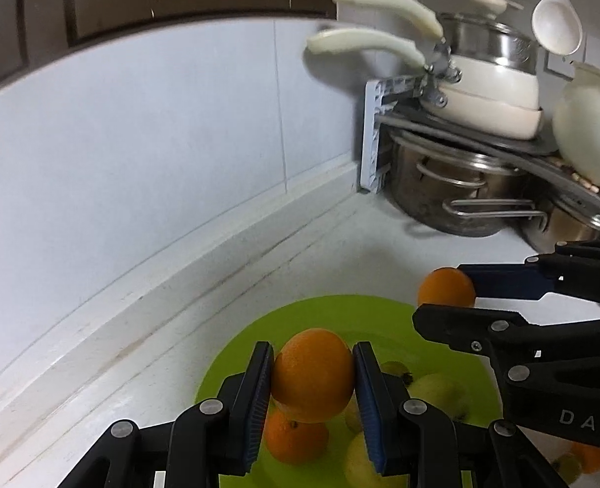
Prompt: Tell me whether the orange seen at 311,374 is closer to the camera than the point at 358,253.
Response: yes

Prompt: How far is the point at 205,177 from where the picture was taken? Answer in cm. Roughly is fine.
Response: That's 26 cm.

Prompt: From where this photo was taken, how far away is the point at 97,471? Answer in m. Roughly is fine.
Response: Roughly 0.05 m from the viewpoint.

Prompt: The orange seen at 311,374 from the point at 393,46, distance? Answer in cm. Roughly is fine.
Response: approx 31 cm

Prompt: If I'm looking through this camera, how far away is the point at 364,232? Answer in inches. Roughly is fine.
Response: It's about 14 in away.

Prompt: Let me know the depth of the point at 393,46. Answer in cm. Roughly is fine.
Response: About 26 cm from the camera.

